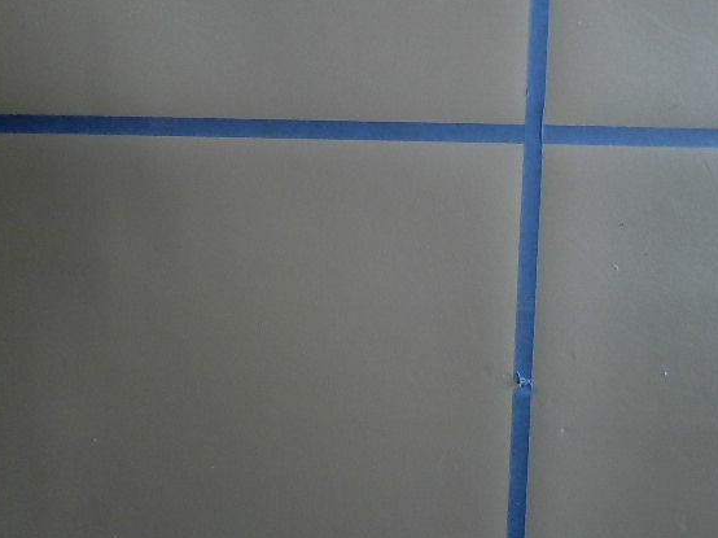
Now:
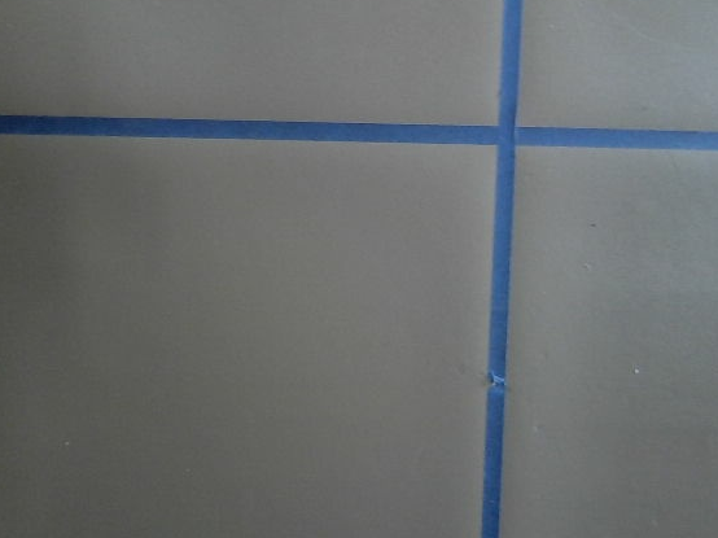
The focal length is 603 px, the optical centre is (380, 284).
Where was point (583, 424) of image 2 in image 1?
[611, 427]
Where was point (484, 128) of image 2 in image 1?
[510, 127]
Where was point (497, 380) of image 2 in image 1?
[523, 381]
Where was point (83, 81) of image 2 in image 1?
[109, 80]
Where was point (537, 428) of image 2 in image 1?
[563, 430]
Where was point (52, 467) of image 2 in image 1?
[77, 465]
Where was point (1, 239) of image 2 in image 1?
[28, 238]
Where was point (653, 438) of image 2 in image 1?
[682, 442]
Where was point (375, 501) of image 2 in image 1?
[399, 502]
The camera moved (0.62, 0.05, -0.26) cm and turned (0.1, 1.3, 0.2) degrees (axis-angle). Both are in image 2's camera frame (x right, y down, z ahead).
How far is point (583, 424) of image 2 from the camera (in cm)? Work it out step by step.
Match in image 1: (611, 427)
Lens distortion: small
Without the rotation = (611, 427) rotated by (-0.1, -1.3, -0.2) degrees = (596, 426)
Parallax in x = 596 − 583 = 13 px
Pixels from centre = 596 − 380 = 216 px
Depth = (focal length × move right − pixels from centre × move ahead) / parallax = (603 × 0.62 − 216 × (-0.26)) / 13 = (373.86 − (-56.16)) / 13 = 430.02 / 13 = 33.1 cm
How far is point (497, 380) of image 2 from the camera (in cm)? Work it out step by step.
Match in image 1: (523, 381)
Lens distortion: small
Without the rotation = (523, 381) rotated by (-0.1, -1.3, -0.2) degrees = (509, 381)
Parallax in x = 509 − 497 = 12 px
Pixels from centre = 509 − 380 = 129 px
Depth = (focal length × move right − pixels from centre × move ahead) / parallax = (603 × 0.62 − 129 × (-0.26)) / 12 = (373.86 − (-33.54)) / 12 = 407.4 / 12 = 33.9 cm
